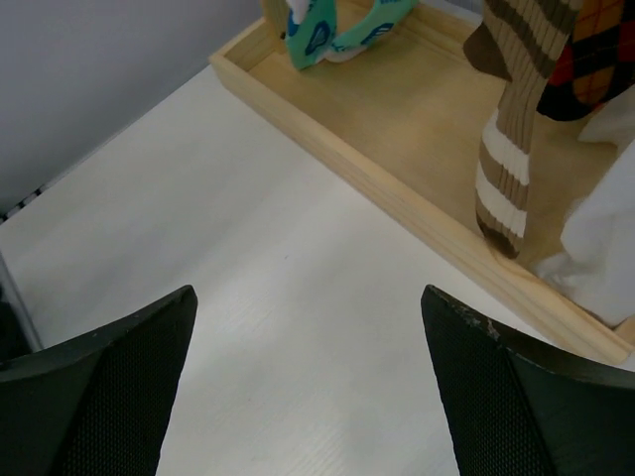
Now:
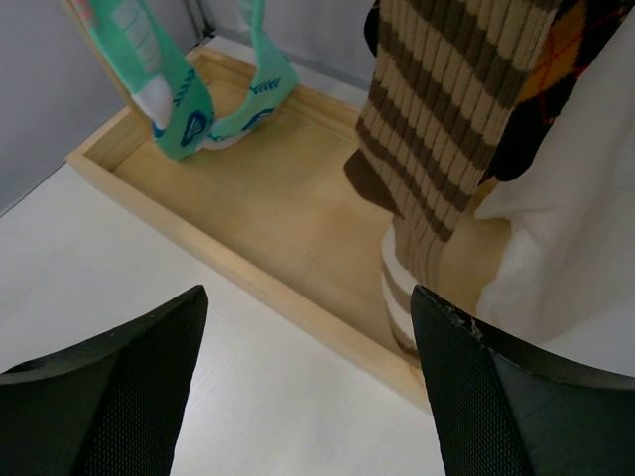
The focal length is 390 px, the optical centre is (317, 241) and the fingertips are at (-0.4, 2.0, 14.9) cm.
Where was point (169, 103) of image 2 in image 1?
[305, 2]
